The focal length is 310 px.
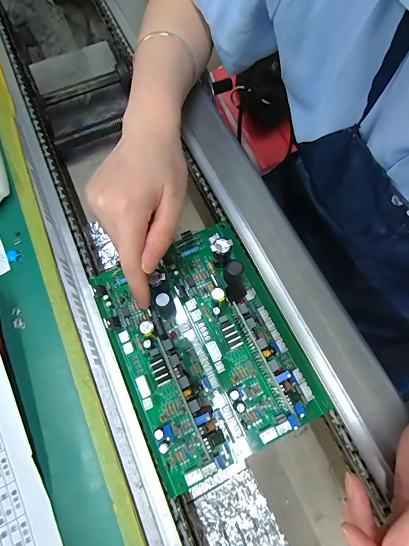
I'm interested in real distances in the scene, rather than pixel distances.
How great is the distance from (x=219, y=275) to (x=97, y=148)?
0.969ft

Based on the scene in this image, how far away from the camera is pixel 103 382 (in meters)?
0.232

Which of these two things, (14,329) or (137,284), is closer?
(137,284)

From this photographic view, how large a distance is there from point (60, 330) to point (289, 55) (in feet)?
0.951

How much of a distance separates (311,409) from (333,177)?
200 millimetres

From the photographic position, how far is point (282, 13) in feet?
0.737

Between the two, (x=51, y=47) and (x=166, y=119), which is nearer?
(x=166, y=119)

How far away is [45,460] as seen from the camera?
213 mm

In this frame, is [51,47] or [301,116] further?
[51,47]

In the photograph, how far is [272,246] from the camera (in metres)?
0.270

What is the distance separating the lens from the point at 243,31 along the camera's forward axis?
25.1 cm

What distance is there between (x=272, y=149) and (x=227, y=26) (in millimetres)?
425

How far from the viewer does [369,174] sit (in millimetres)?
237

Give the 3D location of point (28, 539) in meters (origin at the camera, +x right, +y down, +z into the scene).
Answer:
(-0.114, 0.172, 0.200)

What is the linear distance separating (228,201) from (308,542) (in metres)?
0.327

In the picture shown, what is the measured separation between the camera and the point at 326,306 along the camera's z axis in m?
0.249

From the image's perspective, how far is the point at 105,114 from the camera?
0.476m

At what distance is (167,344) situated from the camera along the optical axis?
0.723 feet

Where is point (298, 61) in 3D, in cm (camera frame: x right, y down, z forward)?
(7.8, -17.5, 25.7)

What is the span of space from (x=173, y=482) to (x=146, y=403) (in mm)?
57

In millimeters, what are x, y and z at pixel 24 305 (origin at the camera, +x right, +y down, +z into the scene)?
(-148, 27, 255)

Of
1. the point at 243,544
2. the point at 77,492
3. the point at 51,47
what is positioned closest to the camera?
the point at 77,492

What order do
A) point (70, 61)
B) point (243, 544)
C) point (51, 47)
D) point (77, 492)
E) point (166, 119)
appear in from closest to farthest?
point (77, 492) → point (166, 119) → point (243, 544) → point (70, 61) → point (51, 47)
